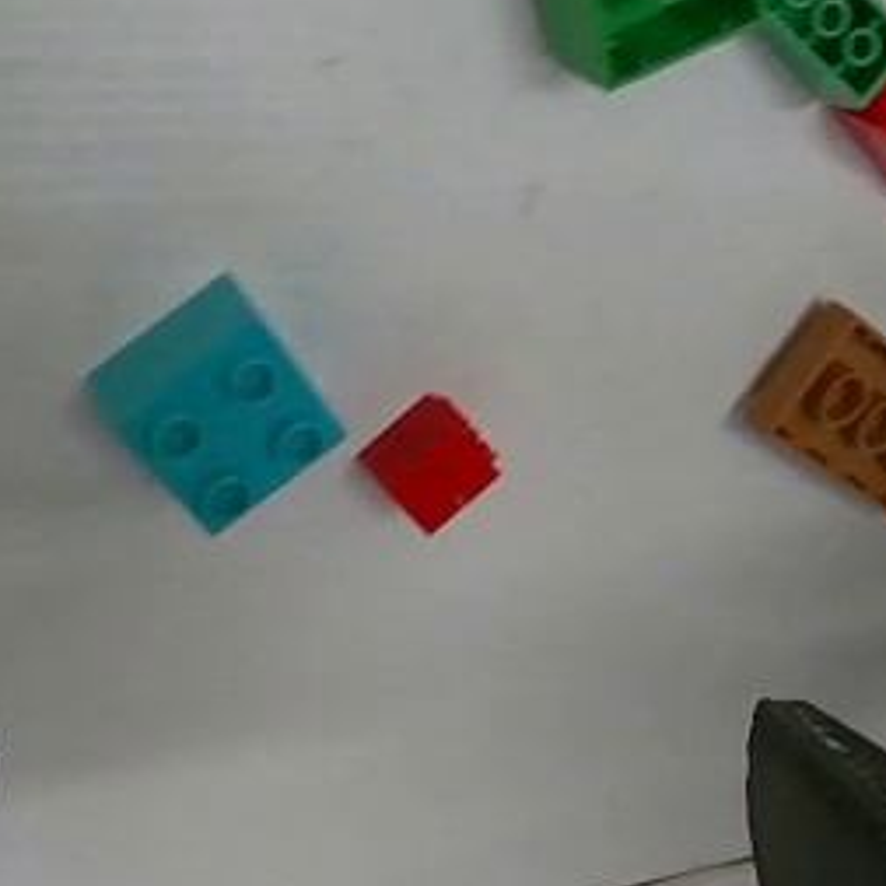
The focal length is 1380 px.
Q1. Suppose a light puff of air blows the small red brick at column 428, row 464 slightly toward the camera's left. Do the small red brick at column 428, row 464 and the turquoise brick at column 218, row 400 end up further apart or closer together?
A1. closer together

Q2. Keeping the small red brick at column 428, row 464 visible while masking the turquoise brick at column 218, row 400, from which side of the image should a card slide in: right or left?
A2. left

